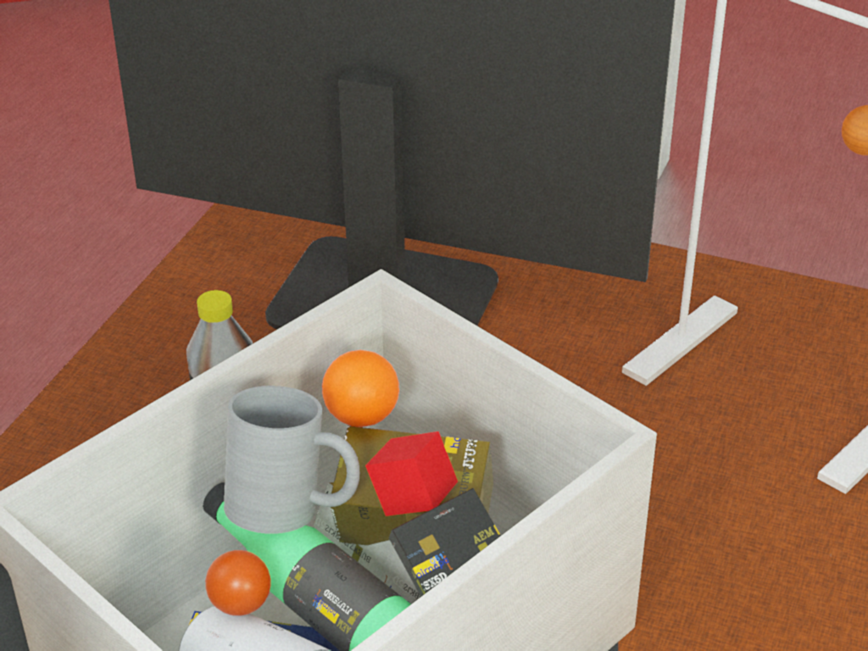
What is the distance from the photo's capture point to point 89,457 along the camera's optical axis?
1.15 meters

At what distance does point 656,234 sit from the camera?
2.96m

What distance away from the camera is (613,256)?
4.976 feet

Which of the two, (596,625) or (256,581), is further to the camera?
(596,625)

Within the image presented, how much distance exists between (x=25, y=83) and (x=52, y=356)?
997 millimetres

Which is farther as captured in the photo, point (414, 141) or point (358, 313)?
point (414, 141)

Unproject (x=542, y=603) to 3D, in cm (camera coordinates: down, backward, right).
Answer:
(20.7, -114.2, 8.1)

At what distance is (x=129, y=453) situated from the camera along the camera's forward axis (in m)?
1.18

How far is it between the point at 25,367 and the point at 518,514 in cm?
154.4

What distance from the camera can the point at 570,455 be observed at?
4.026ft

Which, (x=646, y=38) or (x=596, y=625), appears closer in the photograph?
(x=596, y=625)

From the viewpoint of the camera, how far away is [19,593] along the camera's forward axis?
3.687 ft

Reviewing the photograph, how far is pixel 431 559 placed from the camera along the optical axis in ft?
3.72

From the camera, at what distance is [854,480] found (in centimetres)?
141.4

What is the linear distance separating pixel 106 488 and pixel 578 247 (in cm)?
56.4

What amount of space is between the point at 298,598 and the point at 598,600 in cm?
23.9

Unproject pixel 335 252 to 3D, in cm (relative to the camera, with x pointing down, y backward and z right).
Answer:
(-8.1, -170.4, -11.0)
